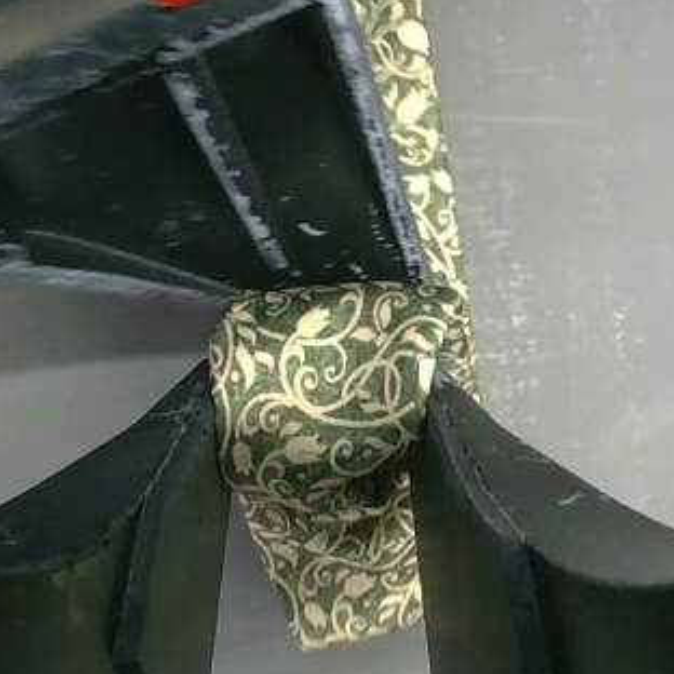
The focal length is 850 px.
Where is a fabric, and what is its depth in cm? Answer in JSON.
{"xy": [318, 368], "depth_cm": 13.0}
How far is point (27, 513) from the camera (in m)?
0.082
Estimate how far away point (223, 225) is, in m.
0.134
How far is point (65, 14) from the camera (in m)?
0.092
